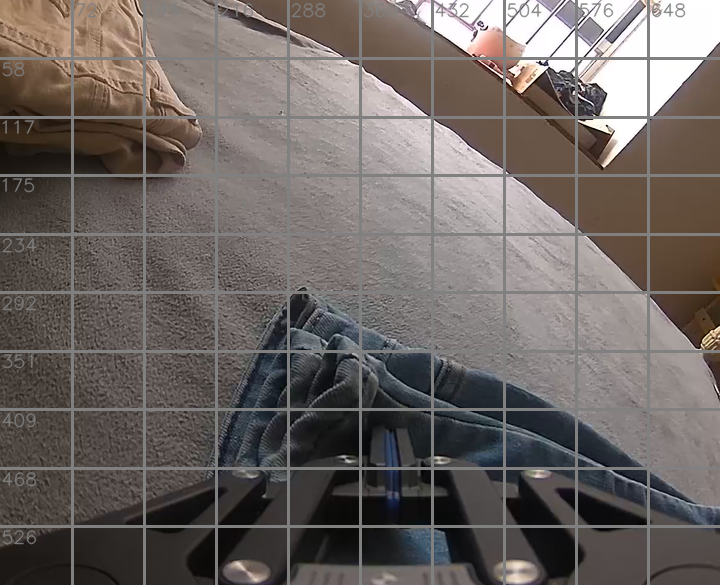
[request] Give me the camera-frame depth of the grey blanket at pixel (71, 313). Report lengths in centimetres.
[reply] 15.0
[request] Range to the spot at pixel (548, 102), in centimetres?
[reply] 143.4
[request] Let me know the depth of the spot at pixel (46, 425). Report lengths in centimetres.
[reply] 11.7
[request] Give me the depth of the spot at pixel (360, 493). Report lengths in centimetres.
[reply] 9.1
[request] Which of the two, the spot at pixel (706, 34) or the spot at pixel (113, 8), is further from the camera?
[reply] spot at pixel (706, 34)
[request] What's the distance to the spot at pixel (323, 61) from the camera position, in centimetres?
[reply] 65.7
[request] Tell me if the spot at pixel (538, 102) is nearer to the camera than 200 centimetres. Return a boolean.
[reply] true
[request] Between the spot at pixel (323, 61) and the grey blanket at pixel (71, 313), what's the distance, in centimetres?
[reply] 63.1
